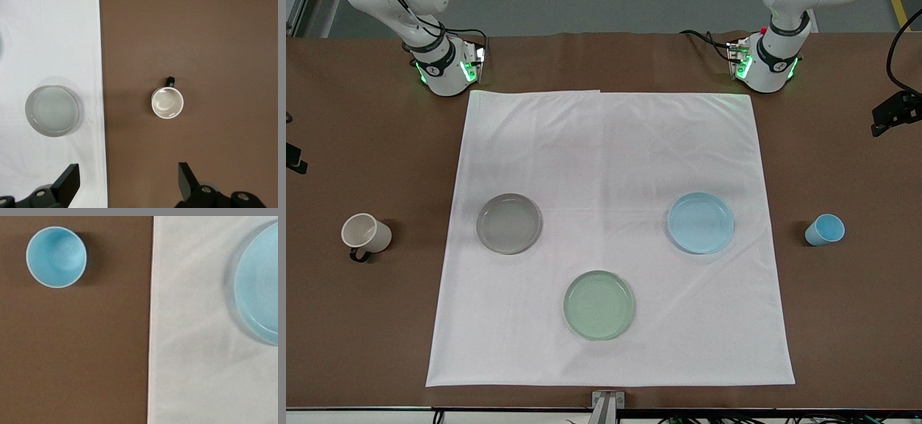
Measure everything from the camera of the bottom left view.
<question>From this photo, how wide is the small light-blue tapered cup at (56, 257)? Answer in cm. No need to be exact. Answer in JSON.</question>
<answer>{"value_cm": 9}</answer>
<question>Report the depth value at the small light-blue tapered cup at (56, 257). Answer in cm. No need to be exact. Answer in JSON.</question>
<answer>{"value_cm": 61}</answer>
